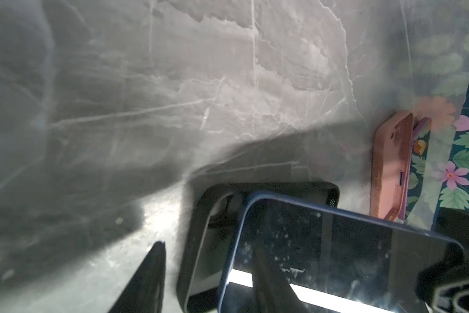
Measured against the claw, the salmon-pink phone case located at column 395, row 190 lies right.
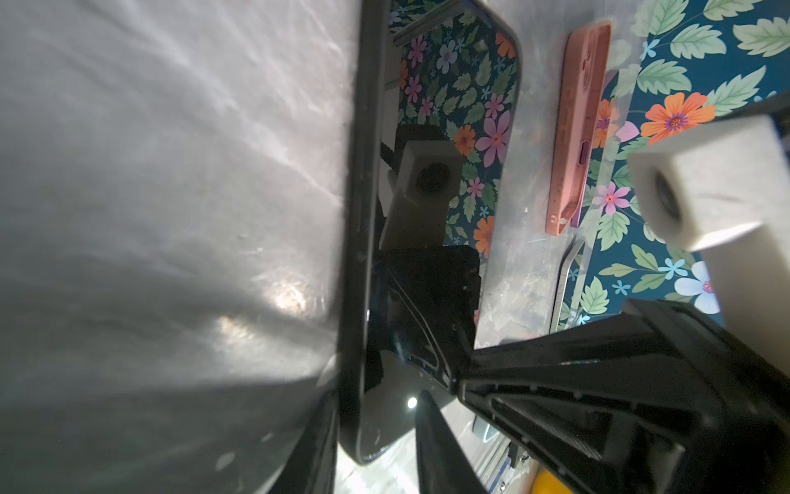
Measured against the claw, the salmon-pink phone case located at column 585, row 50 lies right.
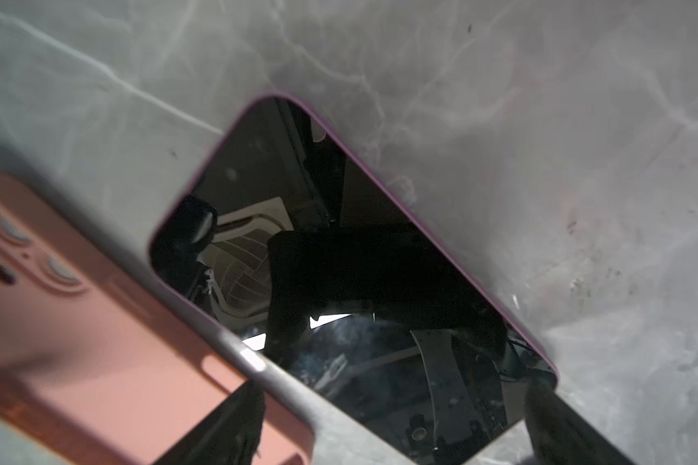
Measured against the claw, the salmon-pink phone case located at column 102, row 375 lies left.
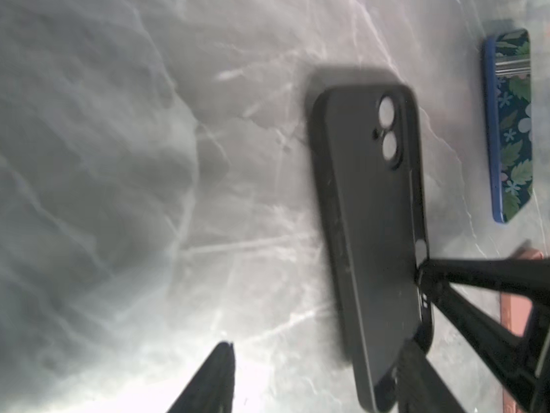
Measured against the claw, the phone located at column 365, row 117 lies right.
